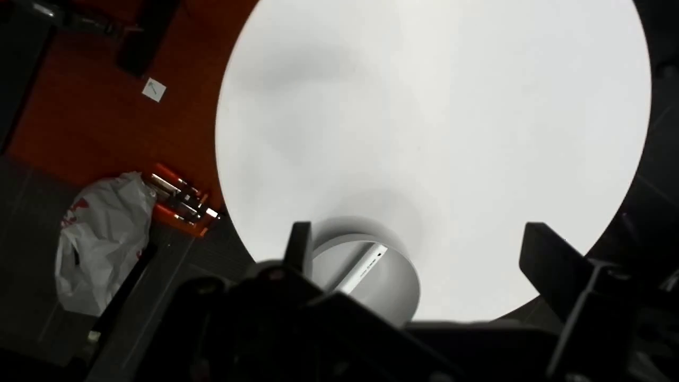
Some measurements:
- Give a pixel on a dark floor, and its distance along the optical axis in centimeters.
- column 26, row 254, 125.8 cm
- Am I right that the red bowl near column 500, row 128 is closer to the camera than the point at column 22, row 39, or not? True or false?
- red bowl not visible
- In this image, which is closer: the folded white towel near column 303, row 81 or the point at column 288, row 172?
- can't see any folded white towel
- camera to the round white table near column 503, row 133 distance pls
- about 53.8 cm
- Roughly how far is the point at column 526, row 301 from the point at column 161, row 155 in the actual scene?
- about 107.0 cm
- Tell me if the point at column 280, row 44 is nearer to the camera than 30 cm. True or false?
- false
